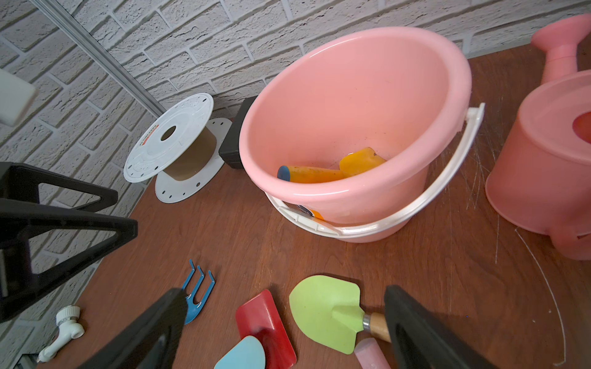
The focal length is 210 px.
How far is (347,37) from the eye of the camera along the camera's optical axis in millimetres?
244

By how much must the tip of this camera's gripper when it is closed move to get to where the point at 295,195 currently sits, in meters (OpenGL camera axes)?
(0.006, 0.041, -0.067)

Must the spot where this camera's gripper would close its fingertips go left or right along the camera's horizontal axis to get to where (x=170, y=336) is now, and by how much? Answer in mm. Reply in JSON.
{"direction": "left", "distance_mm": 48}

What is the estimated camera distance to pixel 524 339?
19.2 centimetres

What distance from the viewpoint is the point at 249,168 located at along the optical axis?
0.211 m

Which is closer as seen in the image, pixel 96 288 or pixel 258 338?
pixel 258 338

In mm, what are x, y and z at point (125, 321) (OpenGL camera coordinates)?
(-336, -272, -430)

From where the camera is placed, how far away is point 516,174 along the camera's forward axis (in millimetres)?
196

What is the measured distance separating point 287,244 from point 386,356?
184 millimetres

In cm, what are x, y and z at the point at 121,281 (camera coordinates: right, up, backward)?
(-40.5, -22.7, -50.6)

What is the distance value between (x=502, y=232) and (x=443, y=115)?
0.196 metres

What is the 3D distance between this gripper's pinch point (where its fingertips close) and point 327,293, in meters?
0.213

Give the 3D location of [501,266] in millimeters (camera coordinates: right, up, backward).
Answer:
(231, -85, -222)

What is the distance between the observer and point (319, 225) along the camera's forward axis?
0.225m

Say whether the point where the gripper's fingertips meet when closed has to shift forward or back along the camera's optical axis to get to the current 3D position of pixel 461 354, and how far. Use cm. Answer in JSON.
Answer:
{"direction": "back", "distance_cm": 3.7}

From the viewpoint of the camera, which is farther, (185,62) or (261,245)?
(185,62)

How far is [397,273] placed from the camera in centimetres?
26.1

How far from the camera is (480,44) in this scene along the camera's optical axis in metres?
0.404

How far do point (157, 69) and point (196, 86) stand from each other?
12.3 cm

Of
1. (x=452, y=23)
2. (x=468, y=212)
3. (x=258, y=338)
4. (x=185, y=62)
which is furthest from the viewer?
(x=185, y=62)

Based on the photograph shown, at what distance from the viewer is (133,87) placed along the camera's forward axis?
730 mm

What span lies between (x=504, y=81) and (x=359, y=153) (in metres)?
0.251

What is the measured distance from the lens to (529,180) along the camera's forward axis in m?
0.186

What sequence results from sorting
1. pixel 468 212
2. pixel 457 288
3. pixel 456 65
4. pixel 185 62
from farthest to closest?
pixel 185 62 → pixel 468 212 → pixel 457 288 → pixel 456 65

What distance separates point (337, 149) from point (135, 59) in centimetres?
68.0

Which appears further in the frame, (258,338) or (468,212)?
(258,338)

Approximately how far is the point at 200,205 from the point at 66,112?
51.5cm
